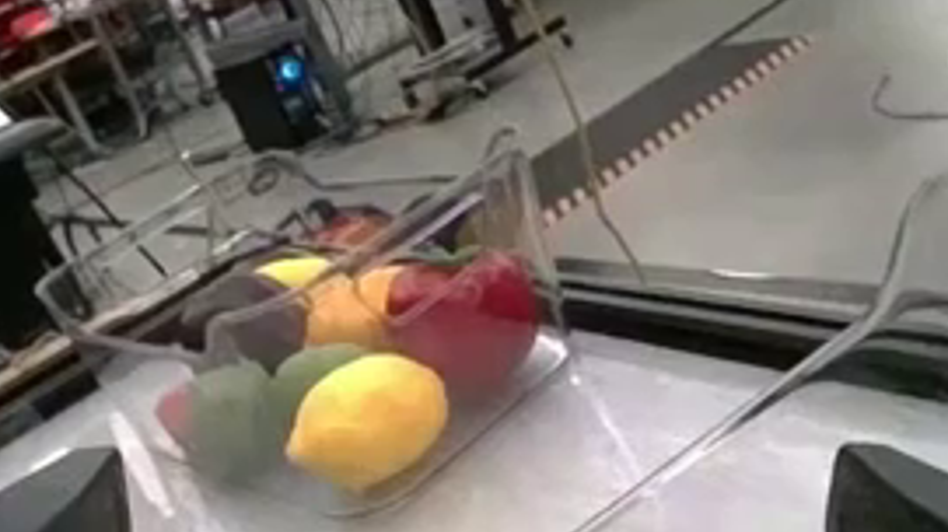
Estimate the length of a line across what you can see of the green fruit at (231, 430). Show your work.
Real span ≈ 5.5 cm
Endpoints: (215, 368), (243, 476)
Span in pixels = sqrt((243 - 215)^2 + (476 - 368)^2) = 112 px
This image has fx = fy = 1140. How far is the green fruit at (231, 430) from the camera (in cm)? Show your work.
Distance = focal length * real span / span in pixels = 1140 * 5.5 / 112 = 56.0 cm
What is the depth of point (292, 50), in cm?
470.4
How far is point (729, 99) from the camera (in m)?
3.344
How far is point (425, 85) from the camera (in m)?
4.703
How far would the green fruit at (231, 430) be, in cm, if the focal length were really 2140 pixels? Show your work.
Distance = focal length * real span / span in pixels = 2140 * 5.5 / 112 = 105.1 cm
